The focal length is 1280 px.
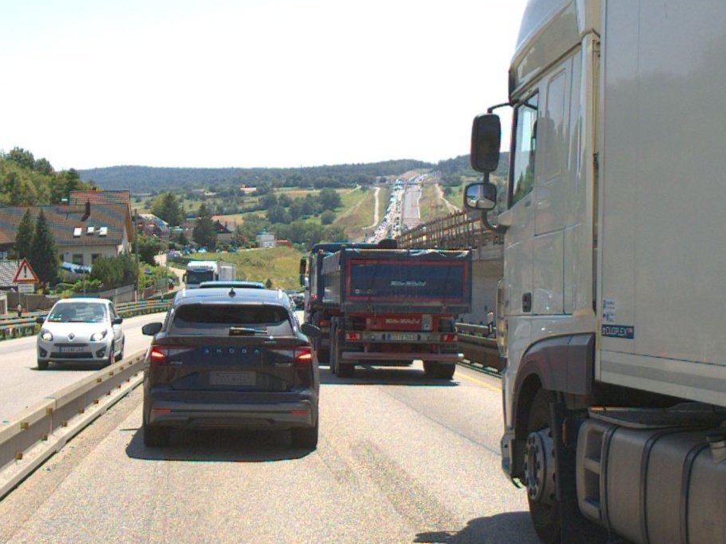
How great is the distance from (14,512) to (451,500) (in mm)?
3308

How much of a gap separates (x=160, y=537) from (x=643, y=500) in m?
3.21

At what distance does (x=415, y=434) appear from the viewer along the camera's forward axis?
1484 cm

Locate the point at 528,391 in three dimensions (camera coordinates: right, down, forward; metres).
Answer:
(1.11, 0.77, 8.74)

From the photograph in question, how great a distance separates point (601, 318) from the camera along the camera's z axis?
23.8 ft

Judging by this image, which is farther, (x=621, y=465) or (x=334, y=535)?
(x=334, y=535)

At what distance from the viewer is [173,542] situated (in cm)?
794

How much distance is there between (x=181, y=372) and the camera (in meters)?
12.2

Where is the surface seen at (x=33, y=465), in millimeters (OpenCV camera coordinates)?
(-2841, 1594, 10839)

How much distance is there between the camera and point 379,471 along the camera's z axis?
37.7ft

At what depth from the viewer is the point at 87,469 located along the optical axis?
1125 cm

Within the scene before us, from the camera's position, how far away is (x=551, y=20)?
8.18 metres

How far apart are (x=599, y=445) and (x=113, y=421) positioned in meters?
9.46

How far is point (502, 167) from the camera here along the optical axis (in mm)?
9003

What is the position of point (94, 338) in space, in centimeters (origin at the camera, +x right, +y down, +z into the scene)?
(-592, 139, 2779)

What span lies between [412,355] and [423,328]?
1.92 feet

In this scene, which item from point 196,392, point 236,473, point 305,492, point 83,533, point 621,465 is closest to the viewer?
point 621,465

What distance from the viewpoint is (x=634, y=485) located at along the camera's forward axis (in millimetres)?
6615

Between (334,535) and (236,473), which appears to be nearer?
(334,535)

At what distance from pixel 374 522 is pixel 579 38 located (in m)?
3.39

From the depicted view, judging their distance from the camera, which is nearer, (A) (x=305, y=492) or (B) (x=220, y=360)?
(A) (x=305, y=492)

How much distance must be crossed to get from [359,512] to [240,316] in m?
3.53

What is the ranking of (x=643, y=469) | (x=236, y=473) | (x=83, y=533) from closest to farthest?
1. (x=643, y=469)
2. (x=83, y=533)
3. (x=236, y=473)
